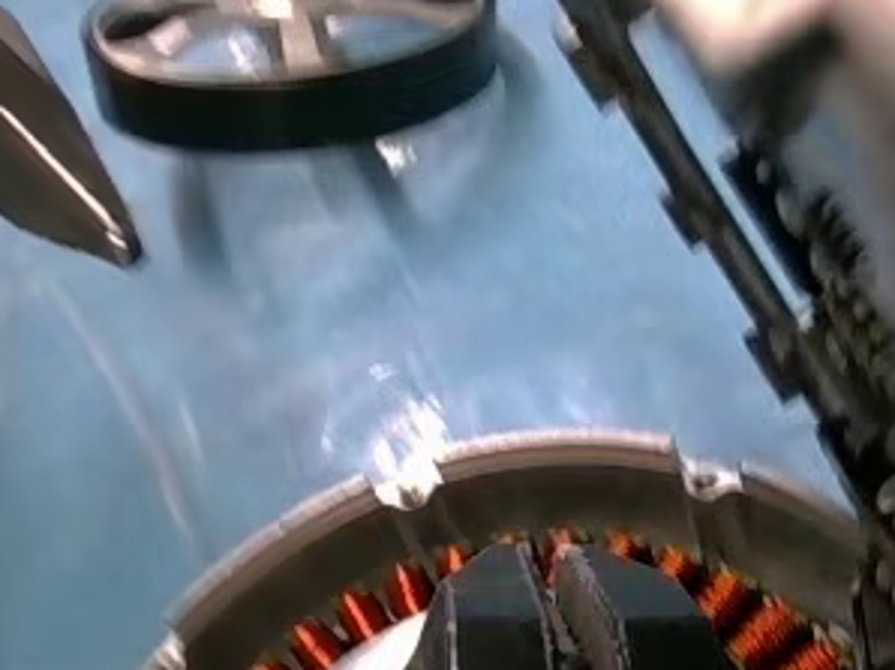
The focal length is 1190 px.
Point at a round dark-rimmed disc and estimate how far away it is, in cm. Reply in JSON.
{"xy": [313, 88], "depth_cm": 21.6}
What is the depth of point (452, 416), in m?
0.192
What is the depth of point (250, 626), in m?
0.138
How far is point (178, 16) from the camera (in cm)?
24.2
